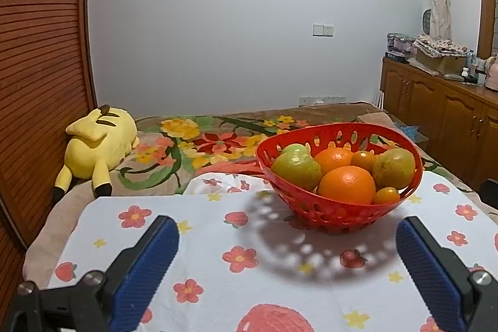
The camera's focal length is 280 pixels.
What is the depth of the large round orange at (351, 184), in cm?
37.0
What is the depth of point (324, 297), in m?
0.277
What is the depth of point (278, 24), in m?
2.040
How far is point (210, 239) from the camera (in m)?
0.352
